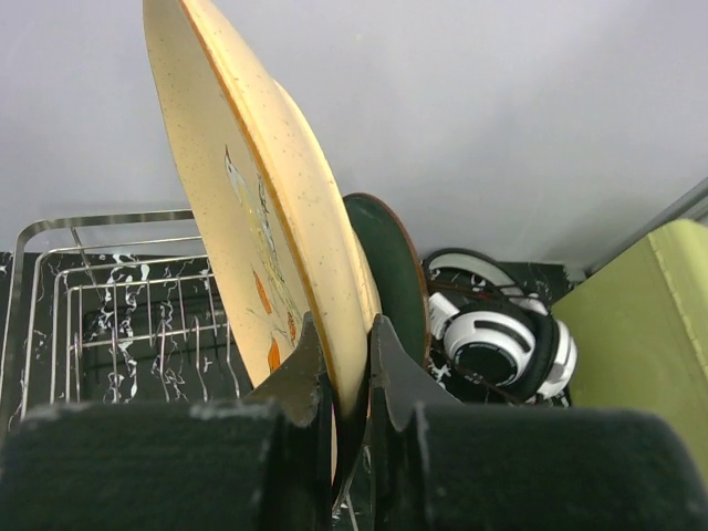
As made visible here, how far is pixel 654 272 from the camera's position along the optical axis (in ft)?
1.45

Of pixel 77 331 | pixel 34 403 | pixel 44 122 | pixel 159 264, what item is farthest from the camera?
pixel 159 264

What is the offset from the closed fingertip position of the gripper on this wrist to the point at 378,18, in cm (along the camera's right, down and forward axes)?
(1.6, -19.0, 14.2)

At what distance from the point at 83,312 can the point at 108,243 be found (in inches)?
2.91

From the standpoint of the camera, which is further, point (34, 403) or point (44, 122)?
point (34, 403)

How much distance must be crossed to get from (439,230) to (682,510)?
1.676 ft

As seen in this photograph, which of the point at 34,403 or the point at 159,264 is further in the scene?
the point at 159,264

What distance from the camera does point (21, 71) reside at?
0.29m

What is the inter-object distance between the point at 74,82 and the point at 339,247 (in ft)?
1.00

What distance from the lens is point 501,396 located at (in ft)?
1.65

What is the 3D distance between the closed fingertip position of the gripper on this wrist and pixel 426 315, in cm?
14.4

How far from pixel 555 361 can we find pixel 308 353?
398 mm

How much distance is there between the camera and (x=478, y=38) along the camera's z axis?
315 mm

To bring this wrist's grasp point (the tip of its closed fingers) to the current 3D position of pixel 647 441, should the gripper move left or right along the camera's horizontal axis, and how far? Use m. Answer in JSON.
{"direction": "right", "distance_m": 0.023}

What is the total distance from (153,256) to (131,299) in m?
0.06

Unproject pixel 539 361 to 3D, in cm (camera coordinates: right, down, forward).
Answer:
(18.4, 9.3, 43.9)

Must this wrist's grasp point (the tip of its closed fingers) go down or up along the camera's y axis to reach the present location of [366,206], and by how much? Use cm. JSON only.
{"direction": "up", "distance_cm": 7.0}

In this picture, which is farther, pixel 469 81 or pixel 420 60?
pixel 469 81

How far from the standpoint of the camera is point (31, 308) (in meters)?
0.41

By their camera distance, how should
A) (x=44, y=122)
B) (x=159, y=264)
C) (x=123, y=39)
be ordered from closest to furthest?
(x=123, y=39) → (x=44, y=122) → (x=159, y=264)

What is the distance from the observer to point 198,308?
0.47 meters

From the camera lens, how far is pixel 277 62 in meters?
0.31

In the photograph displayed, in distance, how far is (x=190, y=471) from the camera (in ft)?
0.10

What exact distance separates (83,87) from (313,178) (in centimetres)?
29.5

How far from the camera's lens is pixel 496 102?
0.37m

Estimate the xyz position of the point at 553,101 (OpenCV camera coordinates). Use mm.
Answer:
(171, -148, 377)

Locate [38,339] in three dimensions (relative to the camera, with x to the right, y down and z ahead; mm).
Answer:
(-306, 66, 408)
